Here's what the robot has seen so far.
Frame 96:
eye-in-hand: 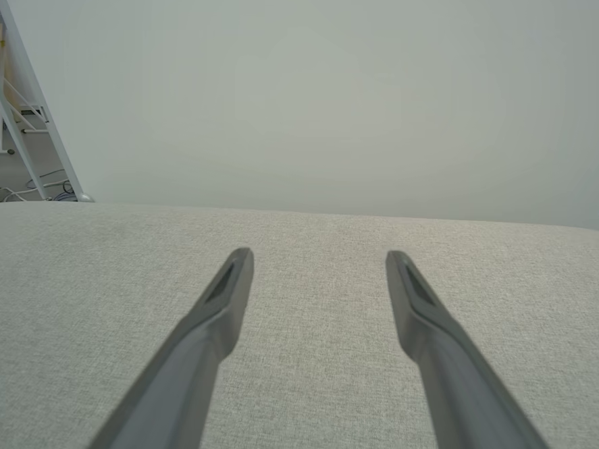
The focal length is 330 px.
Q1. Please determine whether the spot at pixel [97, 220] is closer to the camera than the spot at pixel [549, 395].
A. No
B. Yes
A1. A.

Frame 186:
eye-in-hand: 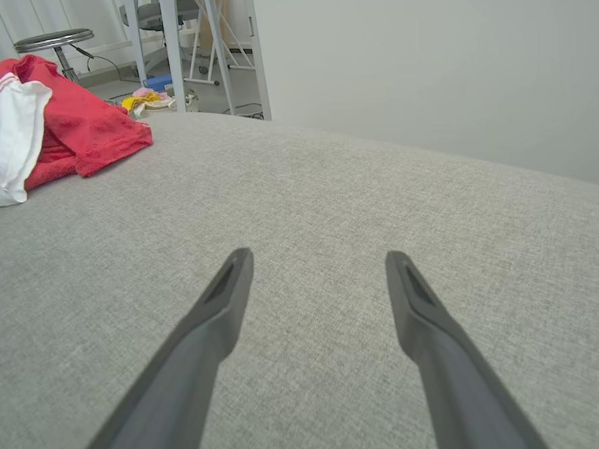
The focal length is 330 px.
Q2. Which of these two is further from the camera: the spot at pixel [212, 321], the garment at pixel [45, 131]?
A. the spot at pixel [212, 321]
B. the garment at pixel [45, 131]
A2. B.

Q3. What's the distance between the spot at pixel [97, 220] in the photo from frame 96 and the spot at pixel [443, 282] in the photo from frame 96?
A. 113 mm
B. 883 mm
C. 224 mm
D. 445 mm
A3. D.

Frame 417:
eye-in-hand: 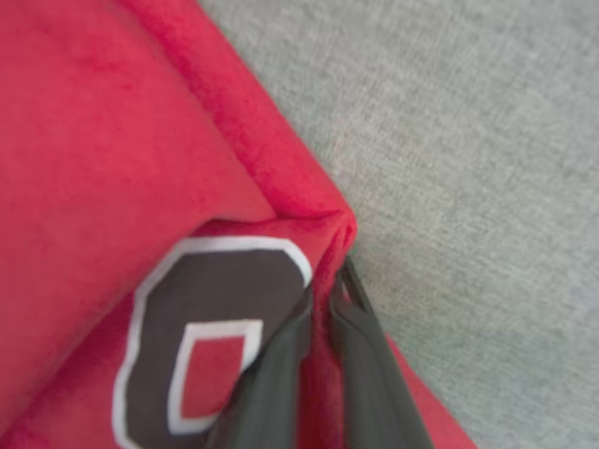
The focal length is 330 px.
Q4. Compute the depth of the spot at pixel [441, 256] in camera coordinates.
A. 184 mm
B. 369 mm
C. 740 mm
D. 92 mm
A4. D.

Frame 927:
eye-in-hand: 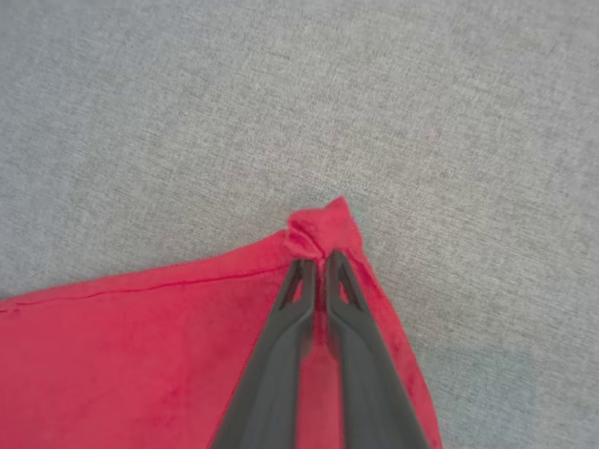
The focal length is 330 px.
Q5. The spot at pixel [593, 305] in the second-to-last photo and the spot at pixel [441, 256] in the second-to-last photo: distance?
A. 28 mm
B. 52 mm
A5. B.

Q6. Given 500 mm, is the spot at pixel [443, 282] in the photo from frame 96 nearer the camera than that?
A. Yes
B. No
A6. A.

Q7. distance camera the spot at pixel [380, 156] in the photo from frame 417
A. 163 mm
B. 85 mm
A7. B.

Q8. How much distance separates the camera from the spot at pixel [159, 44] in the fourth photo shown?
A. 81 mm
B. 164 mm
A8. B.

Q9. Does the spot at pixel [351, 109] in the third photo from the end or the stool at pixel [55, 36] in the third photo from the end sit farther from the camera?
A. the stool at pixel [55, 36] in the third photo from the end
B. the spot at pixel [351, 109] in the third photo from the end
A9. A.

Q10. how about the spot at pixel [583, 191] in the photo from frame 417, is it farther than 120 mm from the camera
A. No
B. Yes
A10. A.

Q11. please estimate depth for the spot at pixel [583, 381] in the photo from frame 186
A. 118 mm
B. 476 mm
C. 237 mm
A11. A.

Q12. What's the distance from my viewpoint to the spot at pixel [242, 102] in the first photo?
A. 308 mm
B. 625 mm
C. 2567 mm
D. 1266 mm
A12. B.

